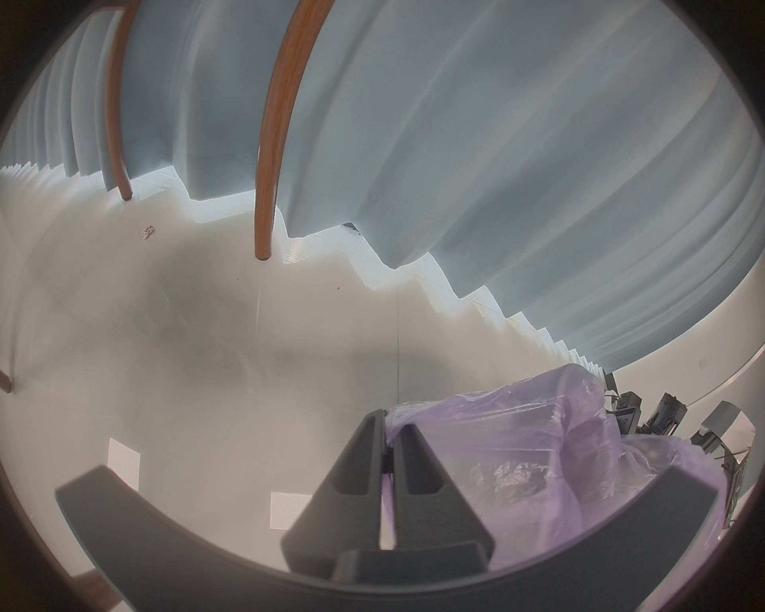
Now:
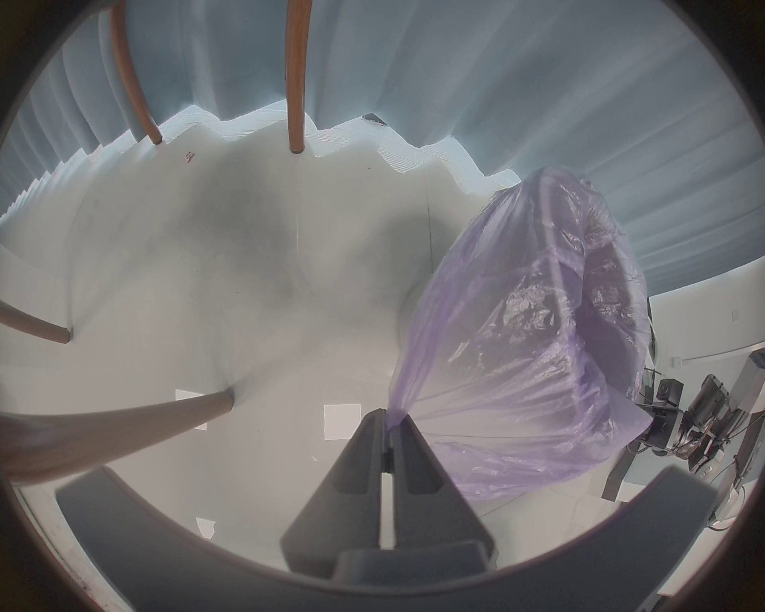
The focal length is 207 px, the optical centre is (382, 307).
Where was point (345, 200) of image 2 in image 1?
[306, 327]
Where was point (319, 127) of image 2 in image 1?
[290, 234]
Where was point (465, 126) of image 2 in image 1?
[444, 245]
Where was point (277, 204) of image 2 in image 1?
[228, 323]
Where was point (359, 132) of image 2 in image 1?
[332, 241]
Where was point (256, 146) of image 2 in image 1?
[221, 238]
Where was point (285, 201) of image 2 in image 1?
[238, 320]
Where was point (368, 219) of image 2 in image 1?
[330, 354]
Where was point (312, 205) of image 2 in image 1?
[268, 331]
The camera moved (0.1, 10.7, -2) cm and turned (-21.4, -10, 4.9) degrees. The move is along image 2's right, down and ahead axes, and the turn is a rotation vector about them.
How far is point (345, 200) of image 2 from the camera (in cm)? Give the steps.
Same point in image 1: (306, 327)
Lens distortion: too large to triangulate
Estimated depth ≈ 32.6 cm
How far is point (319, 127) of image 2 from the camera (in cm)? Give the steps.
Same point in image 1: (290, 234)
Lens distortion: too large to triangulate
Estimated depth ≈ 29.9 cm
